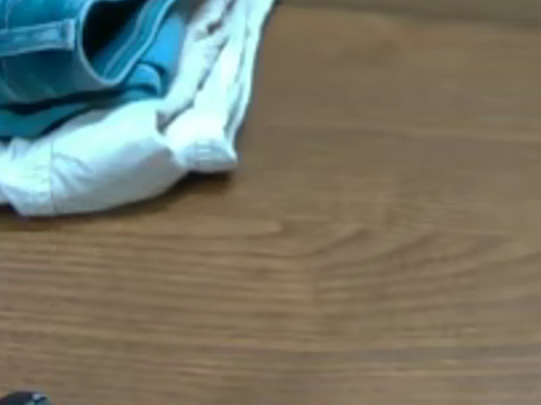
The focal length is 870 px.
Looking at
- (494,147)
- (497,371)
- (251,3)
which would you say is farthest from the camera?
(251,3)

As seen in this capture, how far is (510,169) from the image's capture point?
440mm

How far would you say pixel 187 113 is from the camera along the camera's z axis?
0.431m

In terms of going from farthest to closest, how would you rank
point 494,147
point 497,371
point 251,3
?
point 251,3
point 494,147
point 497,371

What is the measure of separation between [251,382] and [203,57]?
216 mm

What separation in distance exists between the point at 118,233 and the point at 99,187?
0.86 inches

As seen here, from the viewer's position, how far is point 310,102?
50.6cm

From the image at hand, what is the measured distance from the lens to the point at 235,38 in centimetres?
53.1

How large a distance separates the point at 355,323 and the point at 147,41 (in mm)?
177

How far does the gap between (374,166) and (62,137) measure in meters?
0.147

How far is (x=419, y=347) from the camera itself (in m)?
0.339

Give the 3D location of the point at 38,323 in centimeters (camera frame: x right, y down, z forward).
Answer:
(-8.5, 4.6, 36.7)

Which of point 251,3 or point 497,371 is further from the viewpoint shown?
point 251,3

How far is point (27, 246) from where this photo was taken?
408mm

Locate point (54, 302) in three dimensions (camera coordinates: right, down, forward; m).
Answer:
(-0.082, 0.039, 0.377)

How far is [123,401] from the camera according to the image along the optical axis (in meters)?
0.331

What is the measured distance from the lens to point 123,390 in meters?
0.335

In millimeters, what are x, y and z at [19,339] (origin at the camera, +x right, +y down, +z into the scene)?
(-90, 51, 361)

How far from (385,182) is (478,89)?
0.117 meters

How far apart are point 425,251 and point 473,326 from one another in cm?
5.1

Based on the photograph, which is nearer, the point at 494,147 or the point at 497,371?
the point at 497,371

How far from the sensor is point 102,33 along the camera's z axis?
1.388 ft
